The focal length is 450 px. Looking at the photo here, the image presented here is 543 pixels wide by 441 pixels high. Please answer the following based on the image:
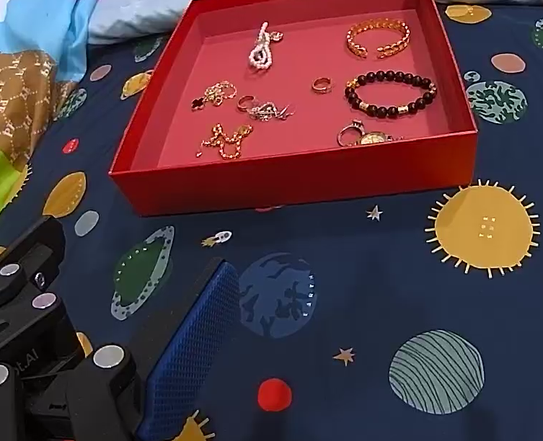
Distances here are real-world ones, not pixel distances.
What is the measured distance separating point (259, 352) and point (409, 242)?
11.1 centimetres

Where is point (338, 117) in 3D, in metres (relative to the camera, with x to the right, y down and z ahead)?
(0.051, -0.079, 0.336)

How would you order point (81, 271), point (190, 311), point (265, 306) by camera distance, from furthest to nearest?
point (81, 271) → point (265, 306) → point (190, 311)

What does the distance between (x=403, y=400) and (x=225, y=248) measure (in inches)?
5.71

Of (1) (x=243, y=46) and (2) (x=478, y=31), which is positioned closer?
(2) (x=478, y=31)

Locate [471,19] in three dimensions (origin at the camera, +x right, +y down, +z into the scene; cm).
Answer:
(18.8, -19.3, 36.8)

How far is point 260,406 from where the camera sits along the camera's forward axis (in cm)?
23.1

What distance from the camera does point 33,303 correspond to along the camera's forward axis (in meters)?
0.106

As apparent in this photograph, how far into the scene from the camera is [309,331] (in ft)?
0.812

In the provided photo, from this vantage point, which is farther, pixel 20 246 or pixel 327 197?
pixel 327 197

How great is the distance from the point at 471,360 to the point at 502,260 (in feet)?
0.211

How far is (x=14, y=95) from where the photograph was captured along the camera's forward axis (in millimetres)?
425

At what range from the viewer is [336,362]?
0.234 m

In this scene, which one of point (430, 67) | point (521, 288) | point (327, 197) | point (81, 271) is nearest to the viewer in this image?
point (521, 288)

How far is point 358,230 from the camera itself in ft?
0.900

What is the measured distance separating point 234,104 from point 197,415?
0.825ft

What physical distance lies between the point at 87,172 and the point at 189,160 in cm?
10.7

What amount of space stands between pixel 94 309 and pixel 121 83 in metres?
0.265

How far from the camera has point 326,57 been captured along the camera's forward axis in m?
0.385

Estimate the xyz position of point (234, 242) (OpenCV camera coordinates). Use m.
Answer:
(-0.025, 0.015, 0.294)

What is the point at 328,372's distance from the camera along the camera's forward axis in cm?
23.2

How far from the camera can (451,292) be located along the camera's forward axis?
23.5 cm
